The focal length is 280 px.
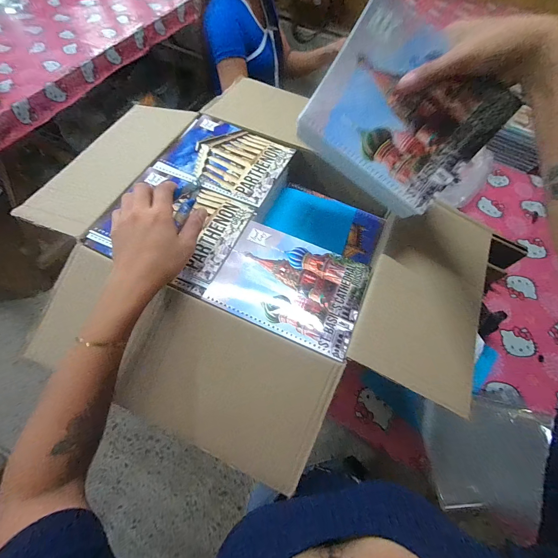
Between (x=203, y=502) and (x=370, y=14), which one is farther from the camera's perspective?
(x=203, y=502)

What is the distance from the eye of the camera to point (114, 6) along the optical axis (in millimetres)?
1430

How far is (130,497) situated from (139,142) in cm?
144.4

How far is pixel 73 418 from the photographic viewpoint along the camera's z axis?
0.905ft

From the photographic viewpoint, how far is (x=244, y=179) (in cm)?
47.2

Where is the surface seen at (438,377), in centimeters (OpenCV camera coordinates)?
(20.6, 12.7, 35.7)

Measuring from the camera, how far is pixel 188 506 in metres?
1.21

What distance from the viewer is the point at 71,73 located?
3.688 feet

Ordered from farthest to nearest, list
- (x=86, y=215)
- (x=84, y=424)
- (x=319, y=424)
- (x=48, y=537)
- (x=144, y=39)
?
(x=144, y=39), (x=86, y=215), (x=319, y=424), (x=84, y=424), (x=48, y=537)

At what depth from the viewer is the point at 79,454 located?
280 millimetres

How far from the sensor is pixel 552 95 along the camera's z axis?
0.811ft

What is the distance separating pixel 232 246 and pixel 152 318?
0.484ft

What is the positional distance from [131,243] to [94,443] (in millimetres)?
222

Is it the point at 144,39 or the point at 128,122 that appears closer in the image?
the point at 128,122

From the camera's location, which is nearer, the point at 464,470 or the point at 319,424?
the point at 319,424

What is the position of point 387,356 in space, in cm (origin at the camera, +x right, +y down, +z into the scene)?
(13.8, 9.8, 35.3)

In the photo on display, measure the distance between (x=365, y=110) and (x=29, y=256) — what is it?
186.0 cm

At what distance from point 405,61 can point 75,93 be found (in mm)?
1422

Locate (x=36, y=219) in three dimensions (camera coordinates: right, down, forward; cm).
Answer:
(-37.9, -9.2, 43.1)

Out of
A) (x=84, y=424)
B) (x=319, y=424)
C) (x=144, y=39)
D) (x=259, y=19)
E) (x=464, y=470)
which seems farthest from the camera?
(x=144, y=39)

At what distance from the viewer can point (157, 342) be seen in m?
0.37

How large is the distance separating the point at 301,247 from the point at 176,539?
143.2 centimetres

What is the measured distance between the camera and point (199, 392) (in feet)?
1.16
